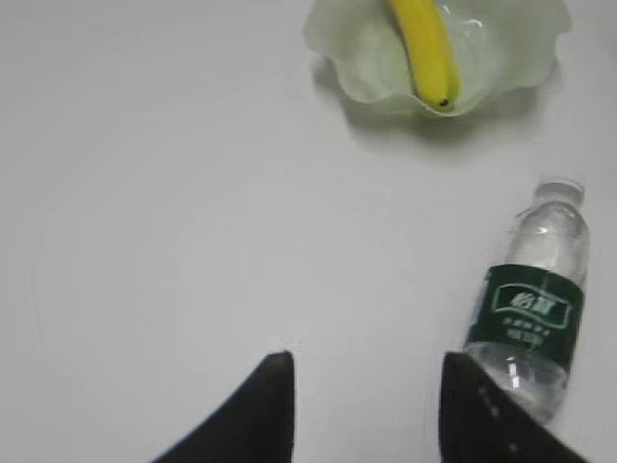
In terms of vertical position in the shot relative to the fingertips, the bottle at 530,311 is further up.
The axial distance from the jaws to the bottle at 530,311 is 18.0 centimetres.
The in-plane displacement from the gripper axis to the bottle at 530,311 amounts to 9.7 centimetres right and 7.2 centimetres down.
